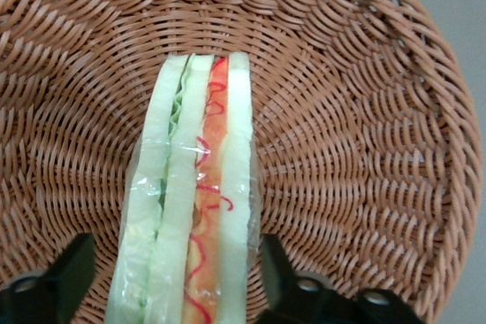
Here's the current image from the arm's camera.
Which horizontal and vertical shift centers the end effector on the basket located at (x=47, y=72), in centimeters? Count right and up as positive. [-8.3, 8.2]
if the hand moves 10 cm straight ahead, does it still fall short of the basket
(yes/no) no
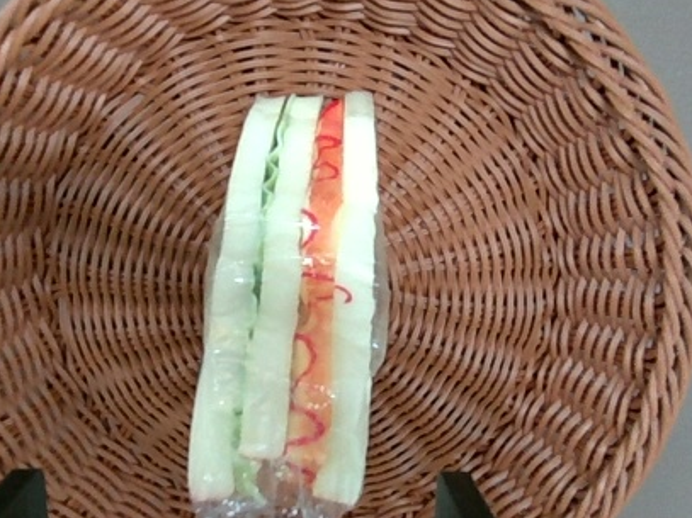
Which horizontal and vertical shift centers the end effector on the basket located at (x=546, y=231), in centimeters? Positive means right and up. [11.7, 4.9]
if the hand moves 20 cm straight ahead, does it still fall short of the basket
(yes/no) no
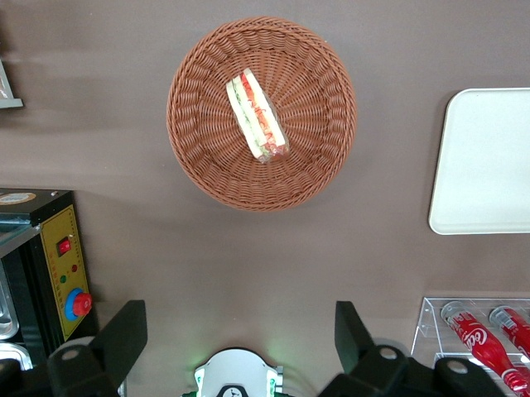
Which horizontal and vertical shift centers the end effector on the reddish-brown wicker basket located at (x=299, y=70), in centimeters? Use signs: + is right and up. [6.5, 20.1]
if the hand moves 90 cm straight ahead, does it still fall short of the reddish-brown wicker basket
(yes/no) no
